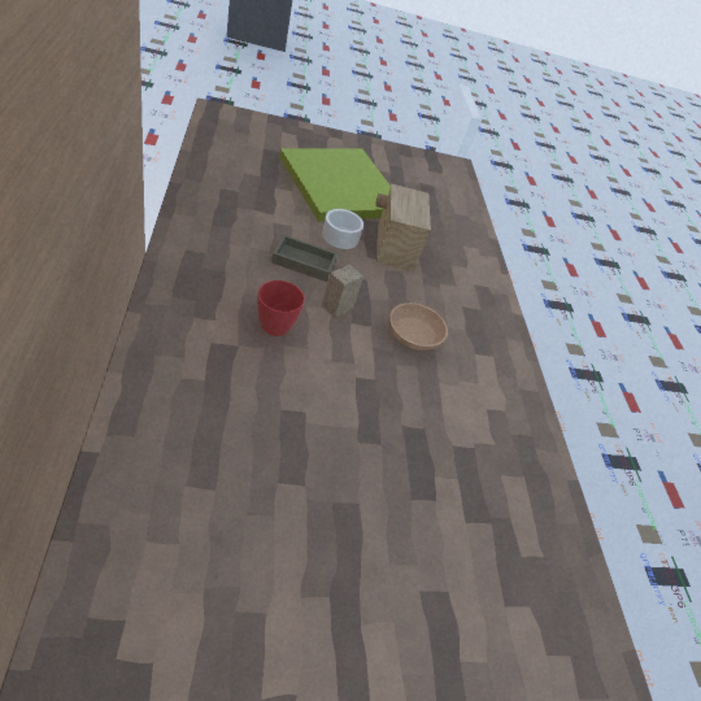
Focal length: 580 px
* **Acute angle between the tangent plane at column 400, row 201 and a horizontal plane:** 0°
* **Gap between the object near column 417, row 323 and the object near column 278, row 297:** 14.0 cm
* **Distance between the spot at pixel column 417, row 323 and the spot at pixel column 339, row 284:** 14.9 cm
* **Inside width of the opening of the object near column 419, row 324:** 8.7 cm
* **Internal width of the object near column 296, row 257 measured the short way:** 4.7 cm
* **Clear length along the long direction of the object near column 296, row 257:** 8.6 cm
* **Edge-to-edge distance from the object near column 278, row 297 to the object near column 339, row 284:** 5.7 cm
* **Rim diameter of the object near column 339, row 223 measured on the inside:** 5.8 cm
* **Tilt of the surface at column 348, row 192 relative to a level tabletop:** 0°
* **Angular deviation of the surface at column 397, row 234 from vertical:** 0°
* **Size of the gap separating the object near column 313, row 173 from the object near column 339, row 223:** 1.2 cm
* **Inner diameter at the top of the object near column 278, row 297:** 6.1 cm
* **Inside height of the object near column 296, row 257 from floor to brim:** 1.5 cm
